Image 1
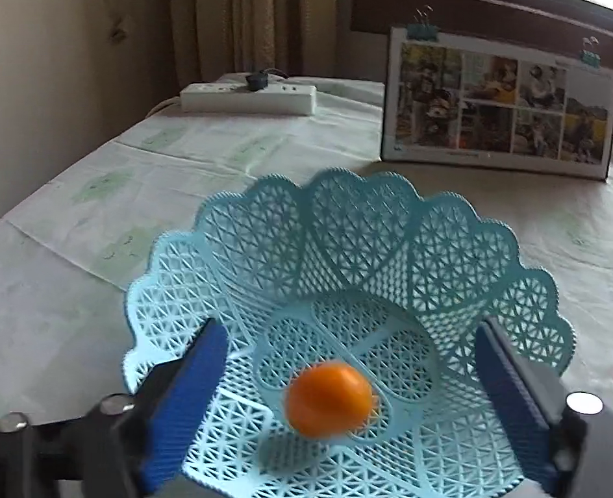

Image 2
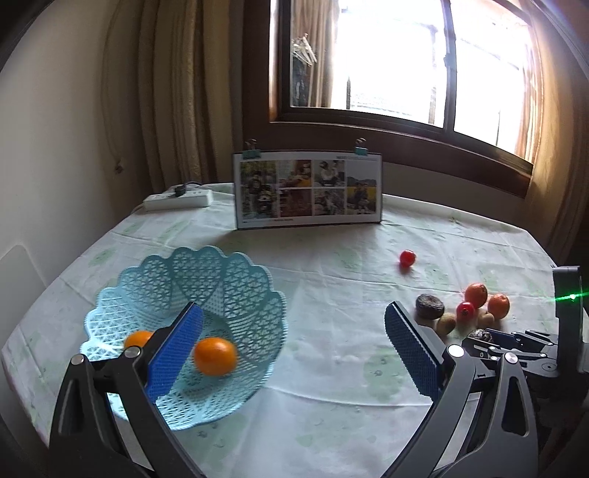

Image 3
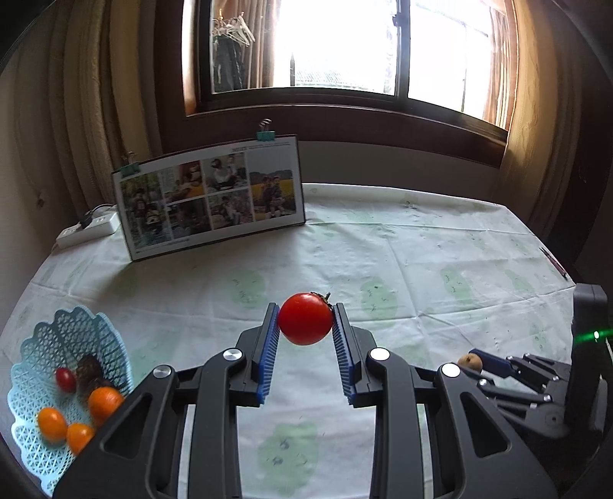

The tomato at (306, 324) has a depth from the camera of 4.0 in.
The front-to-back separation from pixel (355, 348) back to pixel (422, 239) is 10.7 in.
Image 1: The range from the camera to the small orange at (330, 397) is 6.1 in.
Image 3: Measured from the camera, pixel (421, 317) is 9.3 in away.
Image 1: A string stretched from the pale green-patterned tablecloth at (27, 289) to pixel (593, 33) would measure 38.1 in.
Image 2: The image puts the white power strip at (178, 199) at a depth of 19.5 in.
